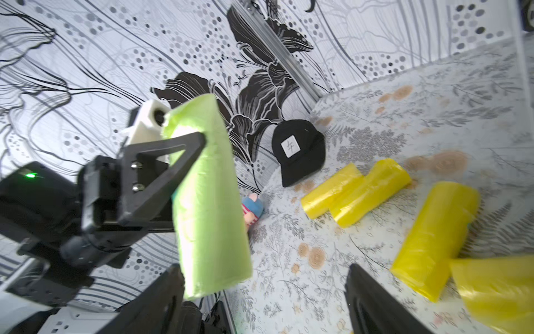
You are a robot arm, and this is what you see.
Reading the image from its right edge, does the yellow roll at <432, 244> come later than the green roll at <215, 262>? No.
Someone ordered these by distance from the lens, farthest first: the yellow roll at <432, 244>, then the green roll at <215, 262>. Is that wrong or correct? Correct.
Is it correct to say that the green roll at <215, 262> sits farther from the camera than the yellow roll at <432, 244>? No.
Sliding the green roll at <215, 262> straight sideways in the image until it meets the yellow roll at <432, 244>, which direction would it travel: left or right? Right.
